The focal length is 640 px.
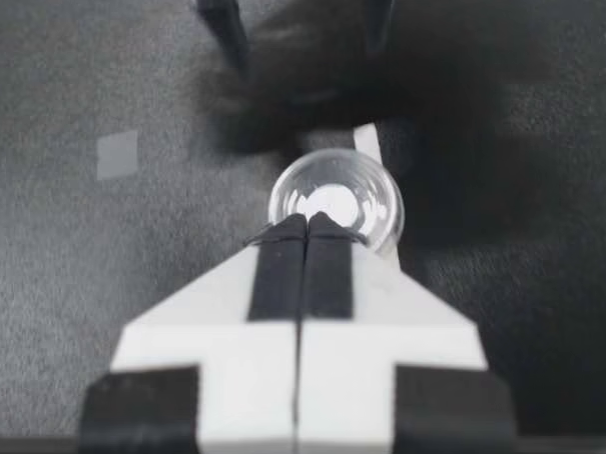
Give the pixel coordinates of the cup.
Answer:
(335, 203)

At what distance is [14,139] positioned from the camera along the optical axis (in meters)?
0.30

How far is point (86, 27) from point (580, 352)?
264 millimetres

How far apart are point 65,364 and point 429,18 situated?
208 millimetres

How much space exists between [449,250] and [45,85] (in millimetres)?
206

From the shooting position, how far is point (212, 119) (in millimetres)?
279

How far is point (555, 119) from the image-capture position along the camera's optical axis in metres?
0.25

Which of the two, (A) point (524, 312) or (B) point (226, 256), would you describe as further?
(B) point (226, 256)

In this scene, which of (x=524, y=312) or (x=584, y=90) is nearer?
(x=524, y=312)

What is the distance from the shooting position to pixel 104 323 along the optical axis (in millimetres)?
252

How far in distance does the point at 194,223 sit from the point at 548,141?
0.467 ft

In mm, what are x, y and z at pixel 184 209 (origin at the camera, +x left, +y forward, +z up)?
(49, 265, 7)

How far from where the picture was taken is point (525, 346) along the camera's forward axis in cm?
21.7

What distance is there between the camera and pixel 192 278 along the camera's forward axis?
252 mm

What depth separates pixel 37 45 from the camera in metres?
0.32

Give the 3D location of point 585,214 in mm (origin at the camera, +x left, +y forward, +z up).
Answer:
(-102, 230, 5)

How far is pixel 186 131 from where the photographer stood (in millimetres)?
279
